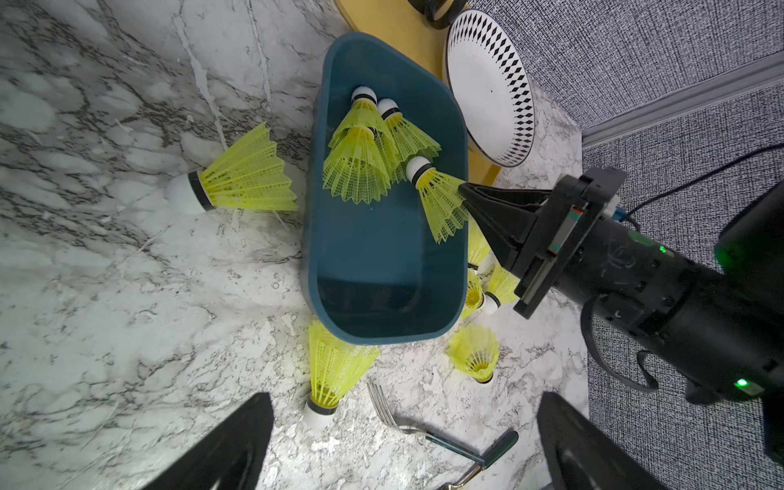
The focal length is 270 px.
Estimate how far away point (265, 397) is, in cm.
9.1
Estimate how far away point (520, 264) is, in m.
0.180
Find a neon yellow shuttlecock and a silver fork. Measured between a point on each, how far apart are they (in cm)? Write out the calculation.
Neon yellow shuttlecock: at (472, 351), depth ≈ 33.4 cm
Silver fork: at (377, 393), depth ≈ 27.4 cm
Offset in the image plane ≈ 11.3 cm
Depth offset = 33.4 - 27.4 = 6.0 cm
Total distance = √(offset in the image plane² + depth offset²) = √(11.3² + 6.0²) = 12.8 cm
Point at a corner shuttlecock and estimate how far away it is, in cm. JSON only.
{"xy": [415, 143], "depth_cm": 27.4}
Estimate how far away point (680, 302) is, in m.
0.138
